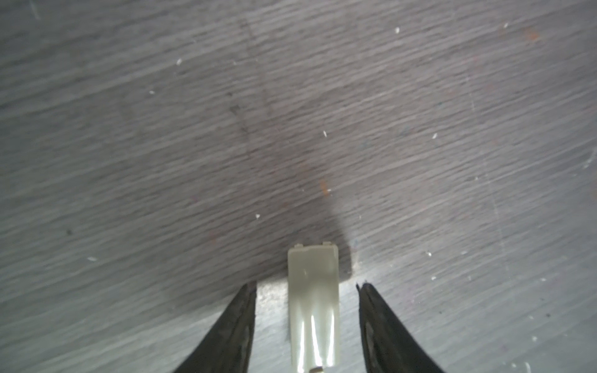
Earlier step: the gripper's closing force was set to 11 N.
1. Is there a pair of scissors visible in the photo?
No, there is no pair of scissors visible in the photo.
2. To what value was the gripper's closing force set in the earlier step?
The gripper's closing force was set to 11 N.
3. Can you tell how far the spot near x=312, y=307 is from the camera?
About 9.3 cm.
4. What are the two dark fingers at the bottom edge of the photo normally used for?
They are normally used for gripping and holding objects.
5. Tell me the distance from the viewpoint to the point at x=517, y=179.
About 11.2 cm.
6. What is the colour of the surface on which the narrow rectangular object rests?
The surface is dark grey.
